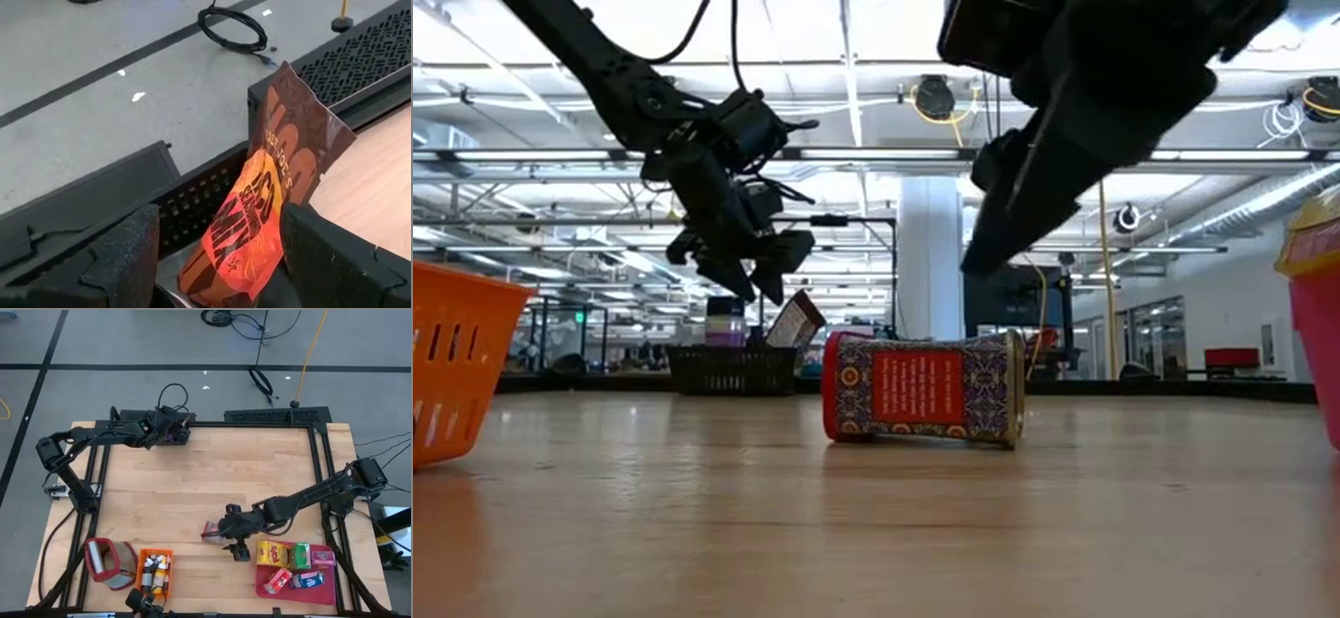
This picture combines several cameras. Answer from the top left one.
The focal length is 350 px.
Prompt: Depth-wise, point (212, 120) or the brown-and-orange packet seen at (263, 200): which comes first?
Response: the brown-and-orange packet seen at (263, 200)

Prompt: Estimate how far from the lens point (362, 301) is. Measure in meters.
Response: Depth: 0.066 m.

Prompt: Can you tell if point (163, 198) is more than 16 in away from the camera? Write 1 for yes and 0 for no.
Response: 0

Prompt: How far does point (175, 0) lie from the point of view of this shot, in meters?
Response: 1.703 m from the camera.

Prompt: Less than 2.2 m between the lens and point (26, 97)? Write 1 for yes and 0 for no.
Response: 1

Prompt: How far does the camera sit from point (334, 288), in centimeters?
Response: I'd estimate 7.6 cm.

